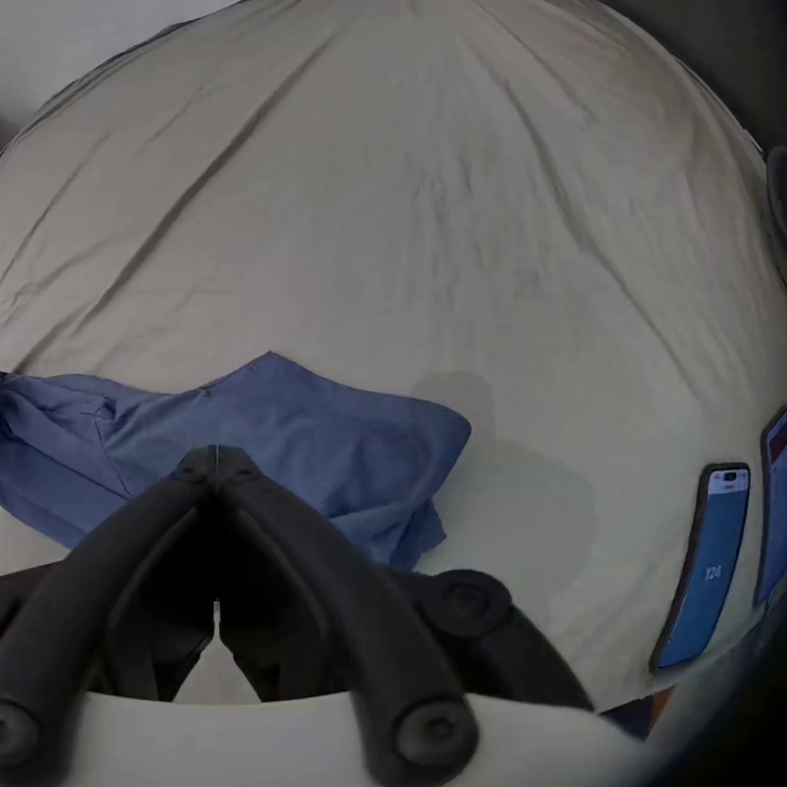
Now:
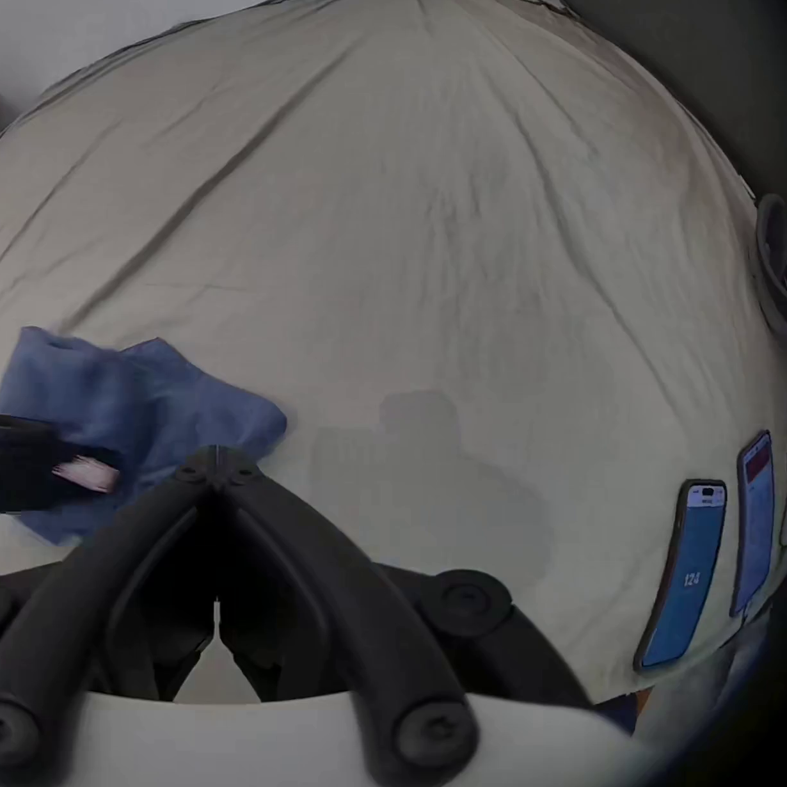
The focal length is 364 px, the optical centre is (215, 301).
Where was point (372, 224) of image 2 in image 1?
[359, 213]
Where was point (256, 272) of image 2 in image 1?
[243, 272]
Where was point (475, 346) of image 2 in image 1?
[471, 333]
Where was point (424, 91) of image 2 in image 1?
[409, 71]
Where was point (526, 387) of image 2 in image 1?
[528, 374]
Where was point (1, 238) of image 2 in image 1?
[4, 255]
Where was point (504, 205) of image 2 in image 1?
[497, 181]
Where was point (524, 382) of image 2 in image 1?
[526, 369]
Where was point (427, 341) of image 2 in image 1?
[419, 332]
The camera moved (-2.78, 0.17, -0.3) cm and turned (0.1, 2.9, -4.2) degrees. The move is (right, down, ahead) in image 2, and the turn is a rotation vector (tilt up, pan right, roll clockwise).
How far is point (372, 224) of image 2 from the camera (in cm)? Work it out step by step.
In image 1: (359, 213)
Lens distortion: too large to triangulate
Estimated depth ≈ 31.7 cm
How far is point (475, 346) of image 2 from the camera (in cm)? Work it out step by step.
In image 1: (471, 333)
Lens distortion: too large to triangulate
Estimated depth ≈ 22.4 cm
